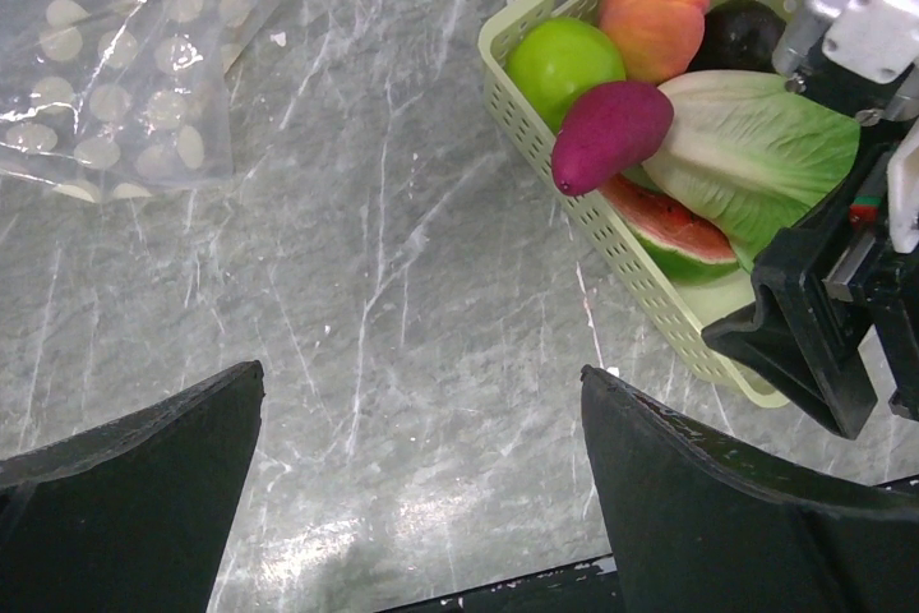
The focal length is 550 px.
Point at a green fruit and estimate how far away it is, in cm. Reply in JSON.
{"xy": [566, 58], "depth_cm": 34.0}
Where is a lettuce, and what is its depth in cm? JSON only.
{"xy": [757, 152], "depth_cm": 32.9}
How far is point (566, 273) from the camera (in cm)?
41.5
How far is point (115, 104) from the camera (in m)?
0.408
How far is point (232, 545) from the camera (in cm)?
40.1
